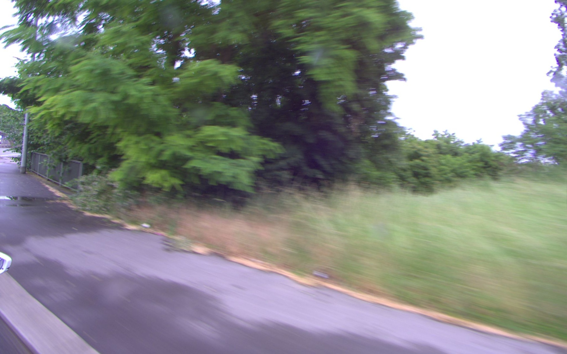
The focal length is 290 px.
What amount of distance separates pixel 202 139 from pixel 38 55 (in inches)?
121

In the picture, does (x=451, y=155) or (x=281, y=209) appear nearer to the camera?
(x=281, y=209)

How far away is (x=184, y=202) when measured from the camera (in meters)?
6.42

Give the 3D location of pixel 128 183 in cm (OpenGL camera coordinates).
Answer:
(-370, 2, -690)

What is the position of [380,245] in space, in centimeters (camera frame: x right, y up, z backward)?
(154, -95, -471)

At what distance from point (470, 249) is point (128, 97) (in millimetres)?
5961

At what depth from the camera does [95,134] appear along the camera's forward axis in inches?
338

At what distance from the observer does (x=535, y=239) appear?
16.1 feet

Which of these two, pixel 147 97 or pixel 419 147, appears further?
pixel 419 147

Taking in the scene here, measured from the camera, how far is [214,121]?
7012 mm

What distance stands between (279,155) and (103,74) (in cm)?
397

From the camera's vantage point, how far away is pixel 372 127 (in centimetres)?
902

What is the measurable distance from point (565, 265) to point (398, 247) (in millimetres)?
2050

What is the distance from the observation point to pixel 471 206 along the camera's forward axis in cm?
723

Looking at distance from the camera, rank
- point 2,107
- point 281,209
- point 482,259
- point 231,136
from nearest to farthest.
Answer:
1. point 482,259
2. point 231,136
3. point 281,209
4. point 2,107

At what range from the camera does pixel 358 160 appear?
8753 millimetres

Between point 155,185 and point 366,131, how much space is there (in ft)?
20.1

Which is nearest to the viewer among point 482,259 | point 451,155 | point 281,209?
point 482,259

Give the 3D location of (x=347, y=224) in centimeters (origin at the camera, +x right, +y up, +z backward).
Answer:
(128, -78, -590)

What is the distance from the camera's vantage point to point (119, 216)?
21.6 ft

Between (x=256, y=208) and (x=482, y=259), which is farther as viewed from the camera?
(x=256, y=208)

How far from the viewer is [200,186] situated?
656 centimetres

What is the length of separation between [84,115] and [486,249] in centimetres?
659
